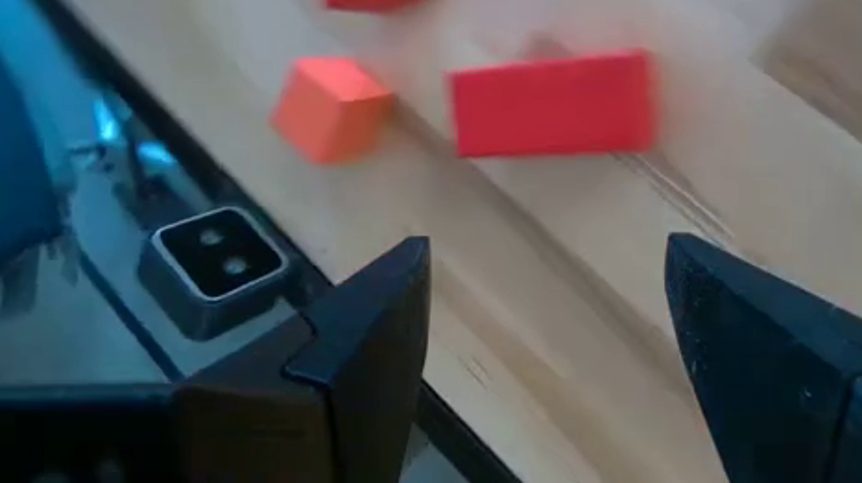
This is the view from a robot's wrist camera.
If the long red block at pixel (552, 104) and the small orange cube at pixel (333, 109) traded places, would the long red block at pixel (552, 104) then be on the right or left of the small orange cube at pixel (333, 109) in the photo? left
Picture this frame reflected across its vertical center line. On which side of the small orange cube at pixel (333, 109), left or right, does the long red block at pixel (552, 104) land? left
